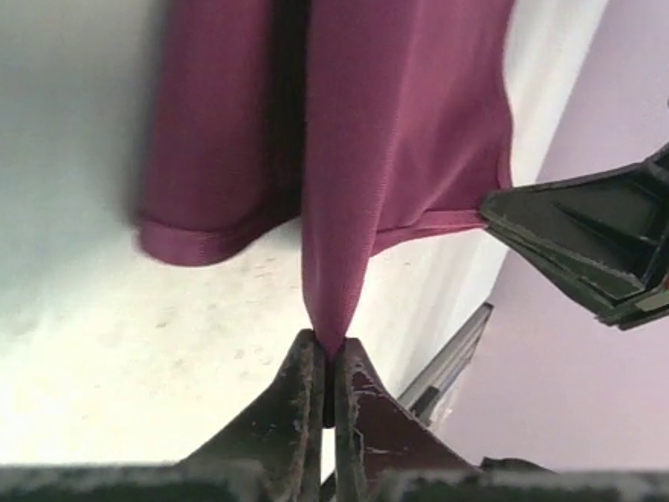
| depth reading for point x=166, y=303 | 164 mm |
| depth to point x=125, y=259 | 142 mm |
| point x=539, y=346 observed depth | 796 mm |
| camera-nearest of point x=542, y=3 and point x=44, y=292 | point x=44, y=292 |
| point x=624, y=192 camera range | 311 mm |
